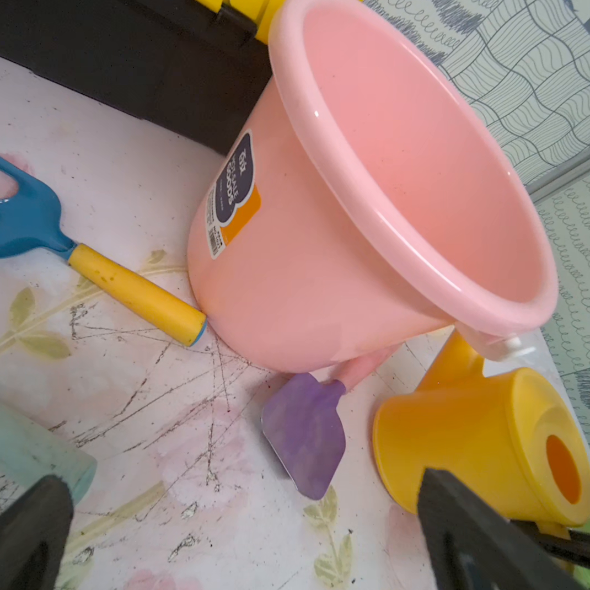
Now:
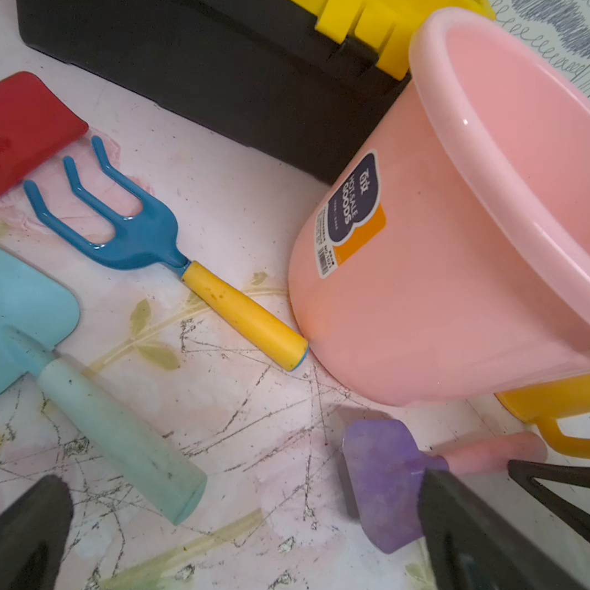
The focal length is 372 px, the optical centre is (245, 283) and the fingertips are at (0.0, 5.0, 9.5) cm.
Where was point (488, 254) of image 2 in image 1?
[341, 232]
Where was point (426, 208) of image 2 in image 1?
[290, 189]
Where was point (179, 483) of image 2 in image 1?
[63, 473]
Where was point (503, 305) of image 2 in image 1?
[359, 278]
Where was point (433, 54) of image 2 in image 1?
[288, 37]
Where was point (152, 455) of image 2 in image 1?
[32, 449]
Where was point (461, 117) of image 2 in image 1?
[312, 108]
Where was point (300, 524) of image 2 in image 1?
[203, 489]
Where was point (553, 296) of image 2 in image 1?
[395, 268]
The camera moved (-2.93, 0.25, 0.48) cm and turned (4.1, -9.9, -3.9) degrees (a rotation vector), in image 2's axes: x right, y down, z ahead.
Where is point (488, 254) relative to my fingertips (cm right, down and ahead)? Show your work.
Same point in image 1: (341, 232)
Lens distortion: small
With the camera's turn undone = (341, 232) rotated by (-4.1, 9.9, 3.9) degrees = (415, 266)
Shift in x = 415 - 488 = -73 px
Pixels from centre = 415 - 245 = 170 px
Depth = (focal length × move right - pixels from centre × move ahead) / shift = (372 × (-2.93) - 170 × 0.48) / (-73) = (-1089.96 - 81.6) / (-73) = -1171.56 / (-73) = 16.0 cm
Right of the camera = (x - centre x) × depth / focal length = (488 - 245) × 16.0 / 372 = 10.5 cm
Down from the camera = (y - centre y) × depth / focal length = (254 - 283) × 16.0 / 372 = -1.2 cm
From the fingertips = (right, down, depth) - fingertips = (10.5, -1.2, 16.0) - (0.0, 5.0, 9.5) = (10.5, -6.2, 6.5) cm
Would the fingertips close on that exact spot? no
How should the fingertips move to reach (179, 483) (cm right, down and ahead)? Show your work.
Same point in image 1: (63, 473)
Lens distortion: small
With the camera's turn undone = (63, 473) rotated by (-4.1, 9.9, 3.9) degrees = (119, 483)
Shift in x = 119 - 179 = -60 px
Pixels from centre = 119 - 245 = -126 px
Depth = (focal length × move right - pixels from centre × move ahead) / shift = (372 × (-2.93) - (-126) × 0.48) / (-60) = (-1089.96 - (-60.48)) / (-60) = -1029.48 / (-60) = 17.2 cm
Right of the camera ≈ -3.0 cm
Down from the camera ≈ 8.7 cm
From the fingertips = (right, down, depth) - fingertips = (-3.0, 8.7, 17.2) - (0.0, 5.0, 9.5) = (-3.0, 3.7, 7.7) cm
Would the fingertips close on that exact spot? no
